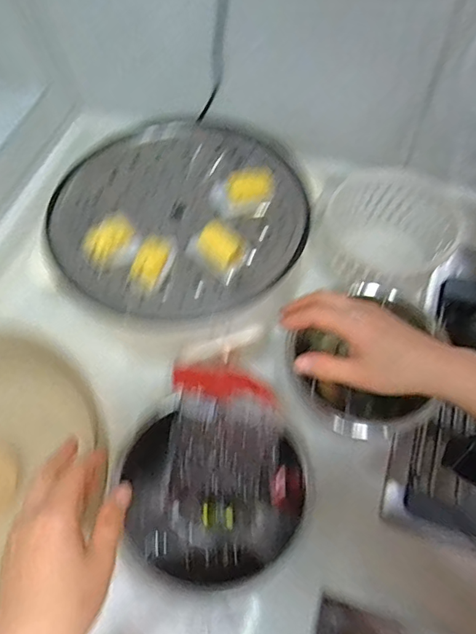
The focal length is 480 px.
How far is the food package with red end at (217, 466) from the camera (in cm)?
58.8
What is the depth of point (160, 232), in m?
0.633
